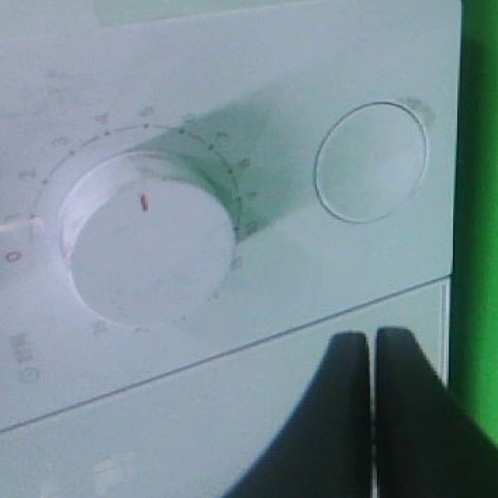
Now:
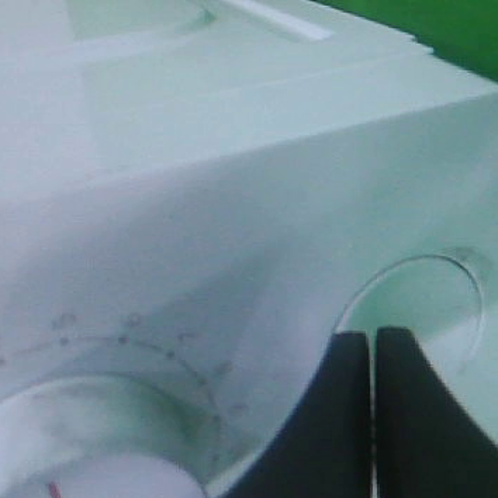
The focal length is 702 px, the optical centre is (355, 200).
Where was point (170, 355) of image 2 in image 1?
[211, 147]
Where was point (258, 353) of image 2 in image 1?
[268, 156]
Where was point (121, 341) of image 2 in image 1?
[181, 131]
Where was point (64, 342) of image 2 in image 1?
[146, 126]
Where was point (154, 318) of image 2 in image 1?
[201, 118]
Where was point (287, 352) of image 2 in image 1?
[288, 159]
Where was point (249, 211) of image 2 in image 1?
[265, 52]
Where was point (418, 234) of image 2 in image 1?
[381, 85]
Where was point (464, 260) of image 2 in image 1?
[414, 110]
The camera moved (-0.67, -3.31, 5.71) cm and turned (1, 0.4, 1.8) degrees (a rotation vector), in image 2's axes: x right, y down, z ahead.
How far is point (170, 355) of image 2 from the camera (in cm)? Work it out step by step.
Match in image 1: (211, 147)
Lens distortion: small
With the camera's turn undone = (211, 147) rotated by (-1, -0.4, -1.8) degrees = (205, 164)
Disparity in y = 164 - 355 = -191 px
Pixels from centre = 164 - 200 = -36 px
Depth = (focal length * move down - pixels from centre * move ahead) / disparity = (702 * (-3.31) - (-36) * 5.71) / (-191) = (-2323.62 - (-205.56)) / (-191) = -2118.06 / (-191) = 11.1 cm
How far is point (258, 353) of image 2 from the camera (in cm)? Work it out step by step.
Match in image 1: (268, 156)
Lens distortion: small
With the camera's turn undone = (268, 156) rotated by (-1, -0.4, -1.8) degrees = (262, 171)
Disparity in y = 171 - 353 = -182 px
Pixels from centre = 171 - 200 = -29 px
Depth = (focal length * move down - pixels from centre * move ahead) / disparity = (702 * (-3.31) - (-29) * 5.71) / (-182) = (-2323.62 - (-165.59)) / (-182) = -2158.03 / (-182) = 11.9 cm
